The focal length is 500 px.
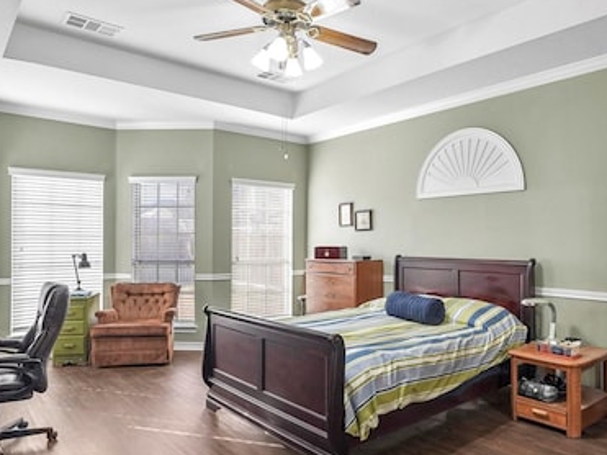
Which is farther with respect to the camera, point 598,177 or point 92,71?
point 92,71

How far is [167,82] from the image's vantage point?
4.91m

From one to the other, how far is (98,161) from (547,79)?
4998 millimetres

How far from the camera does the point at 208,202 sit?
6.24m

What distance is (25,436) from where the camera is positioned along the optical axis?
3.54 m

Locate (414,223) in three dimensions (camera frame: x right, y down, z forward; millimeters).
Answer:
(1229, -43, 5353)

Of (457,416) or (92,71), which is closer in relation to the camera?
(457,416)

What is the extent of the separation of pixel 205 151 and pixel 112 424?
134 inches

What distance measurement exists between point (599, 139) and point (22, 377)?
448 centimetres

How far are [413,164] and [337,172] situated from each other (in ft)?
4.26

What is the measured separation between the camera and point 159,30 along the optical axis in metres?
4.18

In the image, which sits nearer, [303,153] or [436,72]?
[436,72]

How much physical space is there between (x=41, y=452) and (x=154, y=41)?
3217 millimetres

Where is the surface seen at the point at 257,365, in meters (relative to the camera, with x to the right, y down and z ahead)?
(-0.30, 0.97, 3.52)

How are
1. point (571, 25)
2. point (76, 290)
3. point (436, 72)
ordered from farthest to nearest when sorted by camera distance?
point (76, 290)
point (436, 72)
point (571, 25)

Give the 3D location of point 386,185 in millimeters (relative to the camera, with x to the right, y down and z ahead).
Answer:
(983, -481, 5716)

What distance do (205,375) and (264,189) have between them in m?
3.11

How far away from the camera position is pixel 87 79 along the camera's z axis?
461 centimetres

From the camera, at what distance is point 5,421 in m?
3.94

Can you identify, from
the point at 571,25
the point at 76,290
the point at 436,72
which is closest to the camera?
the point at 571,25

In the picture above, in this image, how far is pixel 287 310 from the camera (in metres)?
6.82

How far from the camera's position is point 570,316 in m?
3.90

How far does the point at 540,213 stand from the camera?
4.13 m
